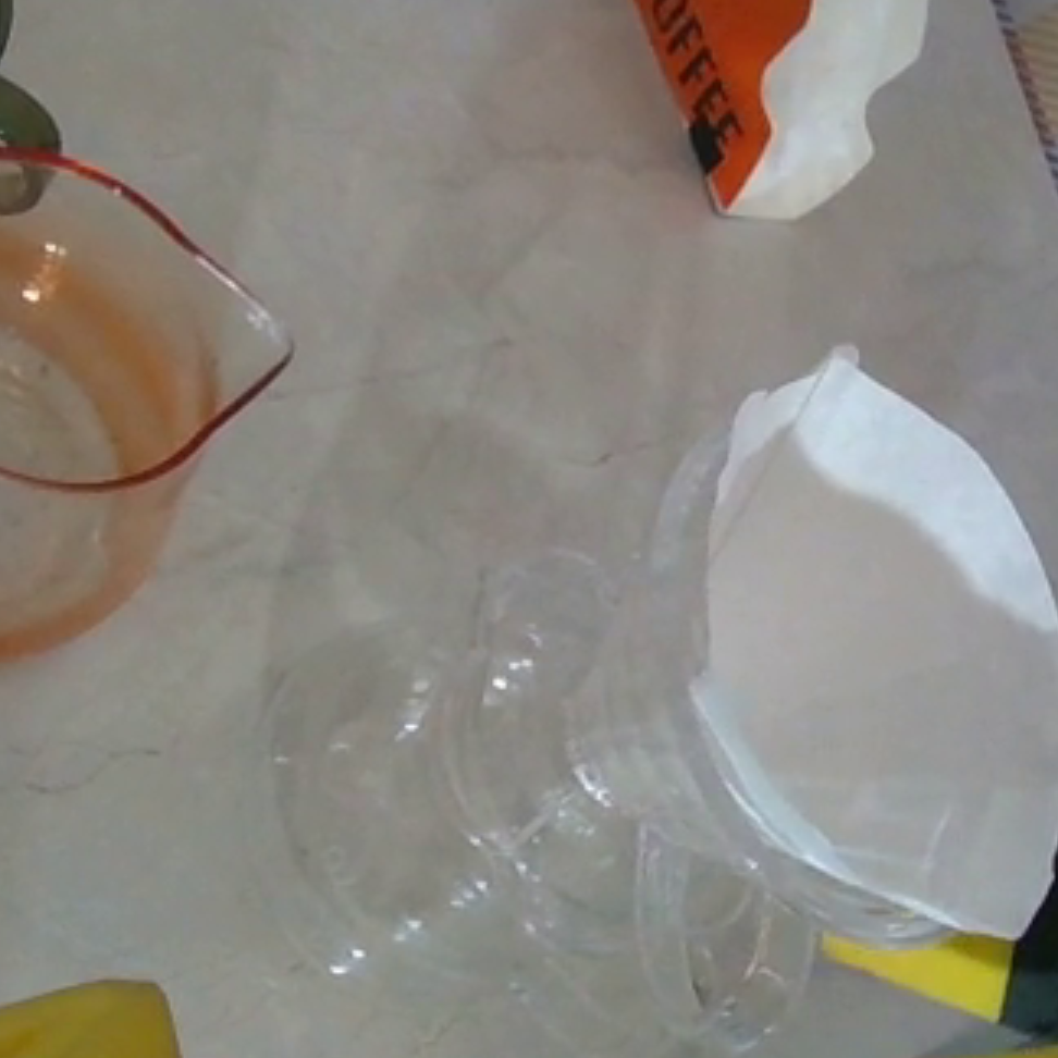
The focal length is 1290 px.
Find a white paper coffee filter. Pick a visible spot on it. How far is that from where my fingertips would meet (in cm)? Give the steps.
Where the fingertips would meet: at (644, 1048), depth ≈ 9.3 cm
White paper coffee filter: at (889, 703), depth ≈ 26.0 cm
Forward = object depth - fingertip depth = 26.0 - 9.3 = 16.7 cm
Right of the fingertips ≈ 5.1 cm
Down from the fingertips ≈ -0.7 cm
Straight-line distance = sqrt(forward^2 + right^2 + down^2) = sqrt(16.7^2 + 5.1^2 + (-0.7)^2) = 17.5 cm
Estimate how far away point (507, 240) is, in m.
0.47
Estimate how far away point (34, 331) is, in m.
0.34
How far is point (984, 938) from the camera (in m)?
0.38
